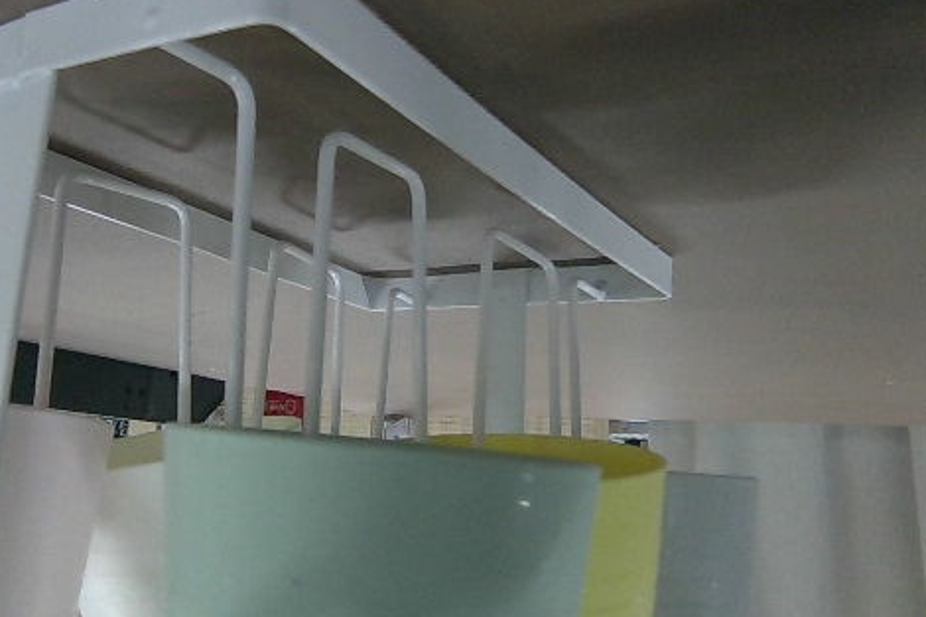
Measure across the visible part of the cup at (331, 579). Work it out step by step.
Physical span ≈ 6.5 cm
Edges: (169, 578), (582, 581)
Apparent span = √((582 − 169)² + (581 − 578)²) = 413 px
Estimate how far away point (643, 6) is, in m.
0.16
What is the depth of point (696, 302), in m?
0.40
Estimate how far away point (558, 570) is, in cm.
13.6
